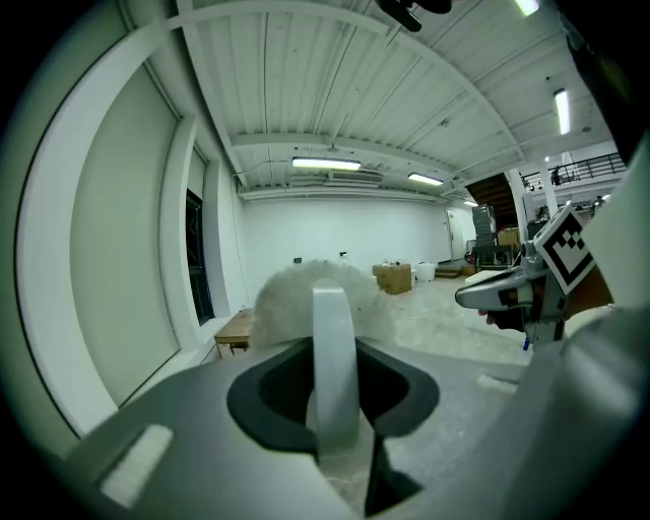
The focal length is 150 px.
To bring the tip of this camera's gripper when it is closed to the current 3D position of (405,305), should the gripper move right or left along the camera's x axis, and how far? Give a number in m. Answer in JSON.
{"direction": "right", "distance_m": 1.348}

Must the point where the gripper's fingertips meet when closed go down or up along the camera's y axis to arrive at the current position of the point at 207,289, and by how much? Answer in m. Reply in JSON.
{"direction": "down", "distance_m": 0.282}

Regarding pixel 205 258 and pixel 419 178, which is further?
pixel 419 178

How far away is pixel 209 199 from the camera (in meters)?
1.523

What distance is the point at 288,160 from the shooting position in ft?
7.286

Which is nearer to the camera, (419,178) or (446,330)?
(446,330)

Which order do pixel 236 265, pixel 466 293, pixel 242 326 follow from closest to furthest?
pixel 466 293, pixel 242 326, pixel 236 265

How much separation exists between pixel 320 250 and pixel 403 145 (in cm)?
250.5

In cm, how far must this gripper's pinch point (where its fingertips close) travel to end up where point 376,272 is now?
352.1

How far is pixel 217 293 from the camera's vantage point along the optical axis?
1559 mm

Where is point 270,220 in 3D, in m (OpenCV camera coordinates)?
(-1.120, -0.817, 2.926)

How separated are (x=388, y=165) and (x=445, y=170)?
1.293 m

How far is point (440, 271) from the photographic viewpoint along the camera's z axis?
385.2cm

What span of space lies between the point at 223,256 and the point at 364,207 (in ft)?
10.051

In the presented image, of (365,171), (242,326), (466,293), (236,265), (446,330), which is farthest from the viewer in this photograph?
(365,171)

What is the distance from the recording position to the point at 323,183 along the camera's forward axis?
2837mm

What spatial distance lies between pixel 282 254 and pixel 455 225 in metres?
5.629

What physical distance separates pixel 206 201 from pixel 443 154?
3.989 m

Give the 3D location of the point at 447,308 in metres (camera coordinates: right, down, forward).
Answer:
(1.842, 0.715, 1.927)

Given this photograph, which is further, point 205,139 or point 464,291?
point 205,139

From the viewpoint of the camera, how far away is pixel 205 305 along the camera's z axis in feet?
4.908

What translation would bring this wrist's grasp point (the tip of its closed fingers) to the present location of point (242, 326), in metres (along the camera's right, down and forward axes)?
(-0.684, 0.471, 0.978)

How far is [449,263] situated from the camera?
4186mm

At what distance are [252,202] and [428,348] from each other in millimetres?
3595

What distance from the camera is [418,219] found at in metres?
3.941

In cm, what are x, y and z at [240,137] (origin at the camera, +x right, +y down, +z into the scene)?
(-109.7, -158.2, 148.2)

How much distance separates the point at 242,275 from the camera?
2.268m
